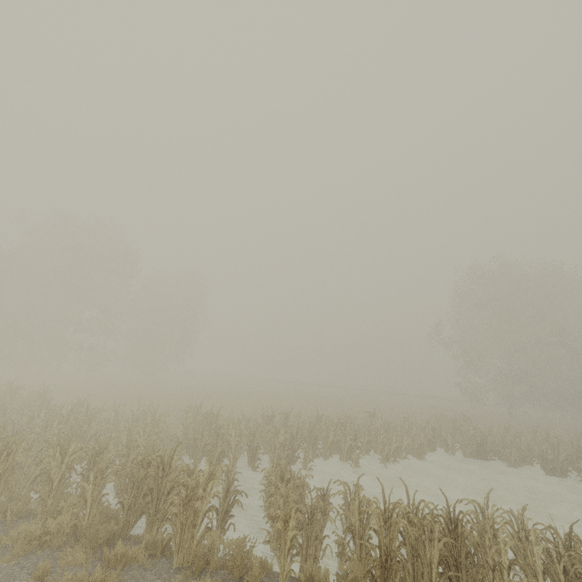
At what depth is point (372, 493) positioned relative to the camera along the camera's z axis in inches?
473

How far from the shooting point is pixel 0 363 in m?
31.2

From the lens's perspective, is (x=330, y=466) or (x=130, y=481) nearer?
(x=130, y=481)

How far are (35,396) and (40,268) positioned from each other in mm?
21870

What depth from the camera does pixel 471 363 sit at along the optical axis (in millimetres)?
32469

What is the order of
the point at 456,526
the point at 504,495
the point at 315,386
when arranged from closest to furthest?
1. the point at 456,526
2. the point at 504,495
3. the point at 315,386

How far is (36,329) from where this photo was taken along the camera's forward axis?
91.8 ft

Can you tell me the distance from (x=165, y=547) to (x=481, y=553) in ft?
22.2

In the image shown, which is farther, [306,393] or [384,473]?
[306,393]

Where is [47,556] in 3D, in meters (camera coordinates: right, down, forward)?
(-4.95, 5.39, 5.92)

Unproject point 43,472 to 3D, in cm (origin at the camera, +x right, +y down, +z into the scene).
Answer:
(-708, 518, 831)

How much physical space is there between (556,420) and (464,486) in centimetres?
3040

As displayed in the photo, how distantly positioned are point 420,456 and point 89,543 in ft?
49.2

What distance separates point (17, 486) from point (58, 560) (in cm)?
359

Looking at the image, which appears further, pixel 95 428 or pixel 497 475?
pixel 497 475

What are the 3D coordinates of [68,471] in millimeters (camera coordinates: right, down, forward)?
(-5677, 4609, 7430)

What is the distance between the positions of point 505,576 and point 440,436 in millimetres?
13627

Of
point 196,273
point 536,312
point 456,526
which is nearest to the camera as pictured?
point 456,526

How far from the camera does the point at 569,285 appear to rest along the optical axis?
32281mm

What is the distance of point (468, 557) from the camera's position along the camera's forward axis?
544 centimetres
